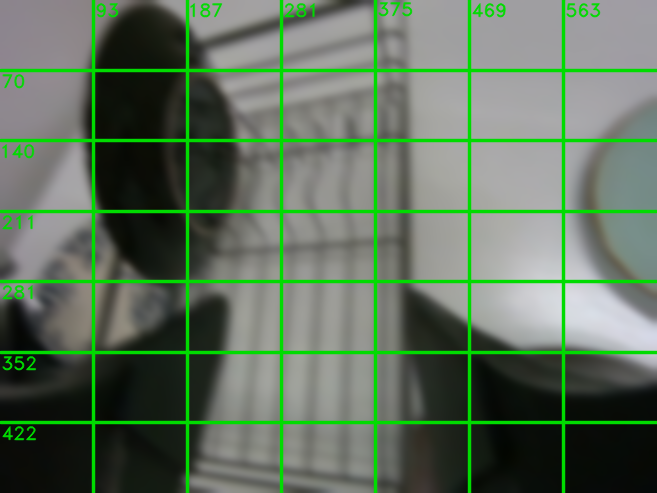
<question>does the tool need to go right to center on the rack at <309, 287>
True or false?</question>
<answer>false</answer>
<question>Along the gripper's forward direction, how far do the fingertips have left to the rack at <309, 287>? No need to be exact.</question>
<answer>approx. 14 cm</answer>
